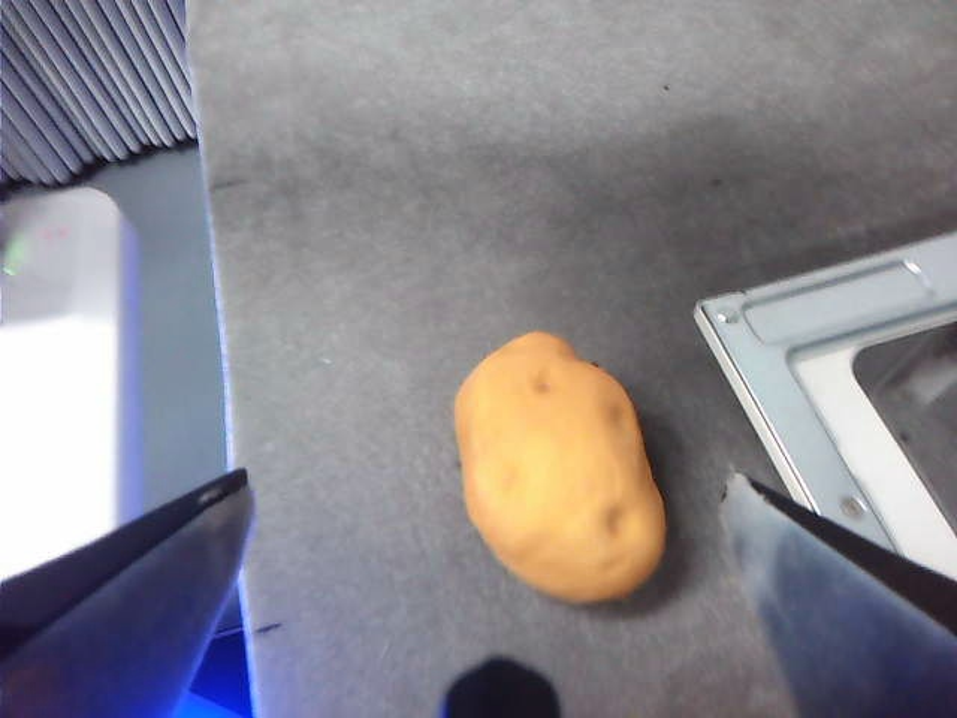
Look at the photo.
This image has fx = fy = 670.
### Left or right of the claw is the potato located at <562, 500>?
Right

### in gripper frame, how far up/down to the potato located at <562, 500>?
1.6 in down

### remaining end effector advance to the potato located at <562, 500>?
2.3 in

